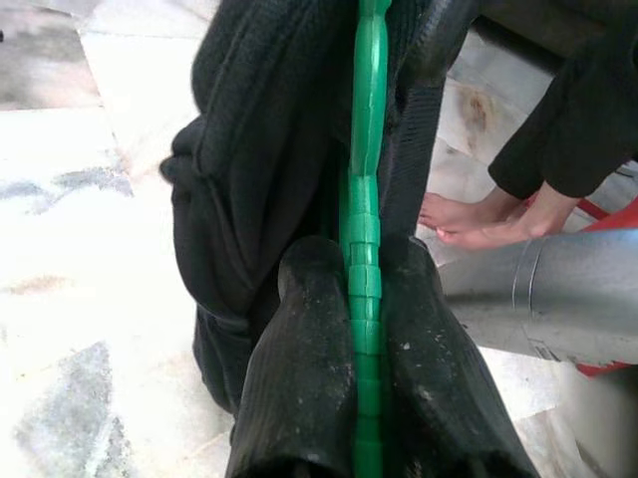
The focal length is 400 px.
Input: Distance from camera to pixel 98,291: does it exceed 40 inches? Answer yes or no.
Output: no
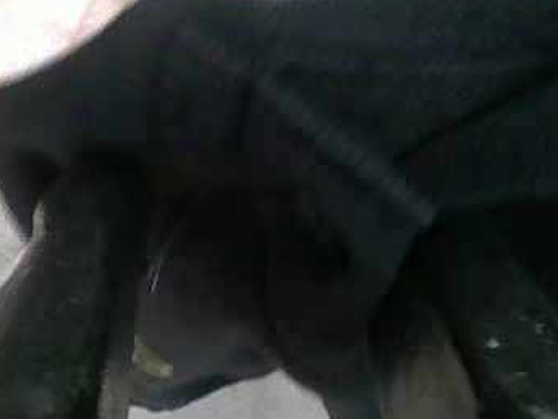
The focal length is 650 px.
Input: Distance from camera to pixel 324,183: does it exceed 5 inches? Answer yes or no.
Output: no
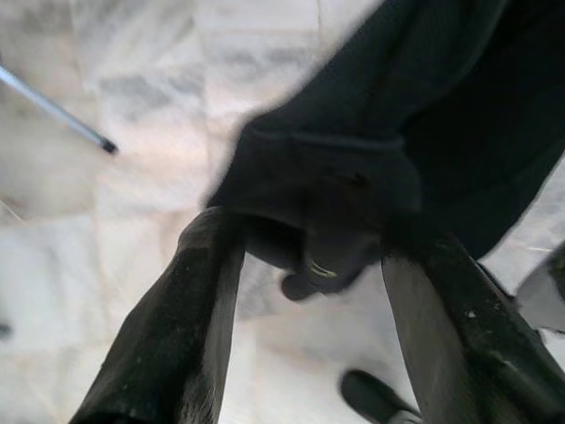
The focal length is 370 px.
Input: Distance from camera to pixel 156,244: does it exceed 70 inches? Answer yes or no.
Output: no
